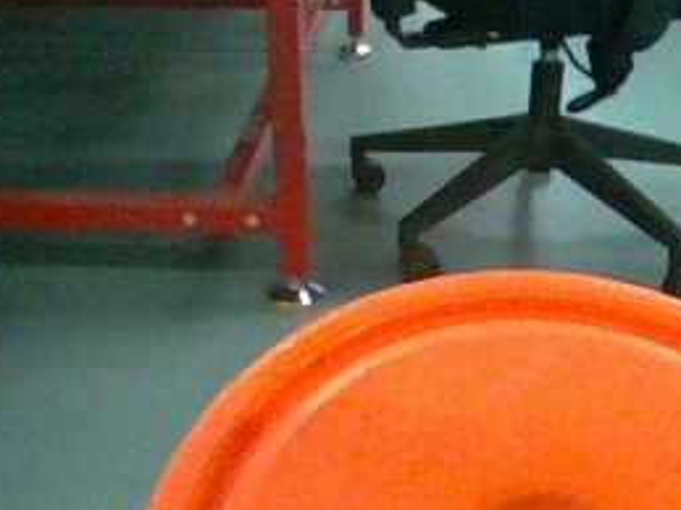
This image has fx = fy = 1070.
Measured in 3D, the distance from pixel (379,180) to pixel (461,395) is 1810 mm.
Measured in 3D, the distance from pixel (440,419) to pixel (500,403) is 4 mm.
Measured in 3D, the distance from pixel (514,487) to pixel (348,285) is 1477 mm.
From the camera's viewpoint, the farther of pixel (348,285) and pixel (440,419) is pixel (348,285).
Between pixel (500,403) and pixel (379,180), the lens is nearest to pixel (500,403).
